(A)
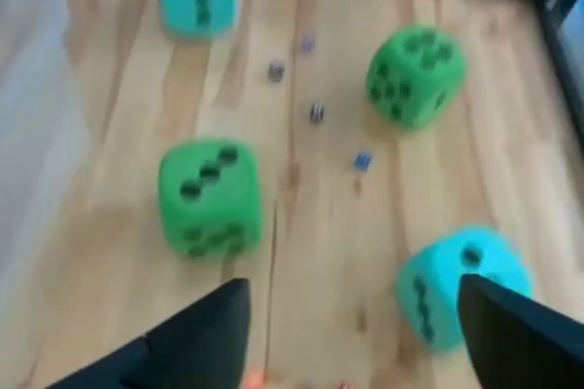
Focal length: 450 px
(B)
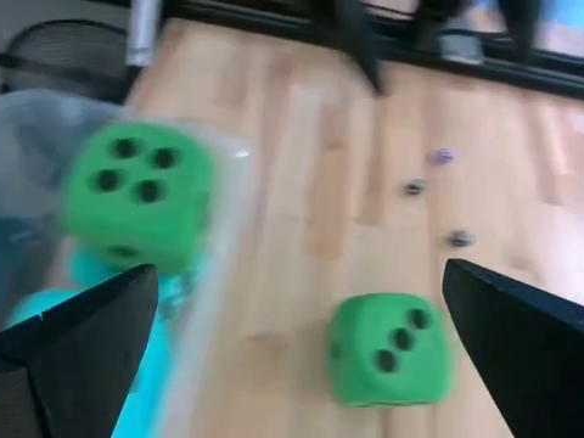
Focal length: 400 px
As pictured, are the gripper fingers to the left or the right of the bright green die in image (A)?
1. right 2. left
2.
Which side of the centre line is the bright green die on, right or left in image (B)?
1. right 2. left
1.
